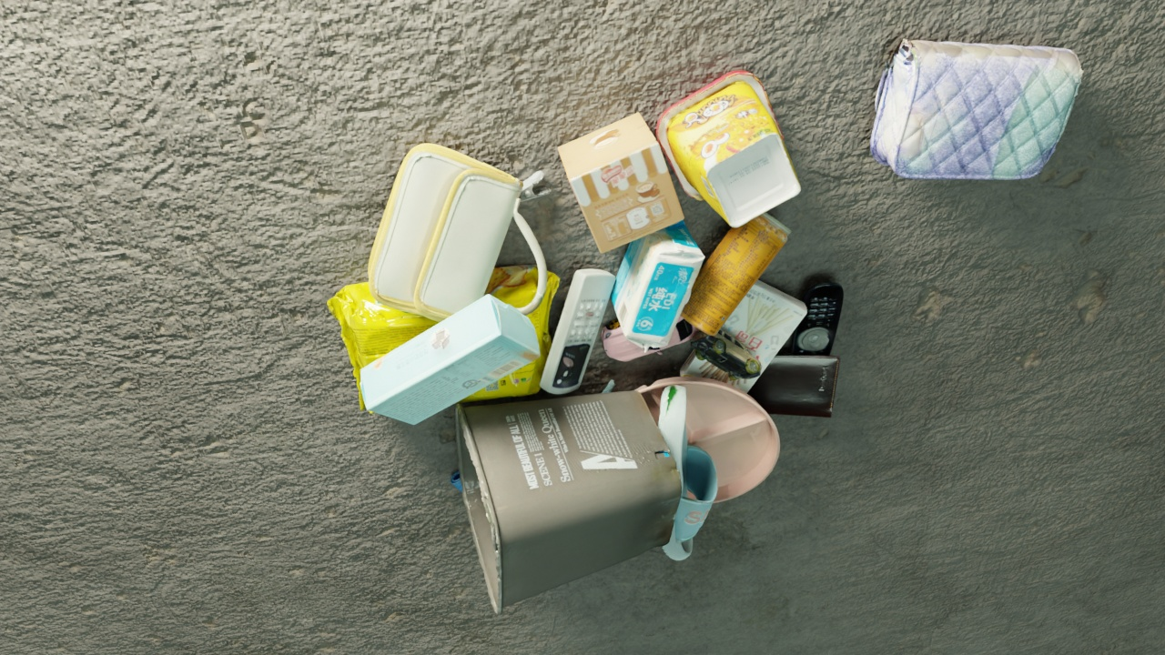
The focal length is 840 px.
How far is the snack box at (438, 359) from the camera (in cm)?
84.7
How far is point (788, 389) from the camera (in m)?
1.062
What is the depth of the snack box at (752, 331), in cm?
101.9
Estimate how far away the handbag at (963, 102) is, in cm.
86.6
